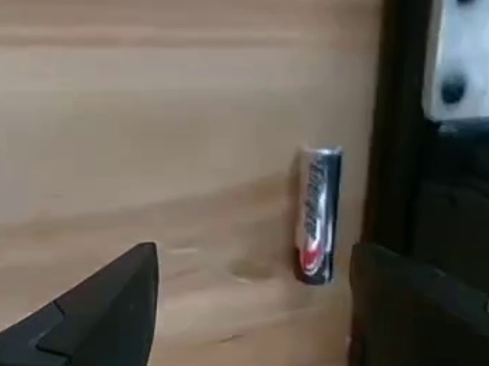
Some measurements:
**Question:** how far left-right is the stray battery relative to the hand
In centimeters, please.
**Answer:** right 2.5 centimetres

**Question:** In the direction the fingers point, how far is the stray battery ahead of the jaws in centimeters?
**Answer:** 5.6 centimetres

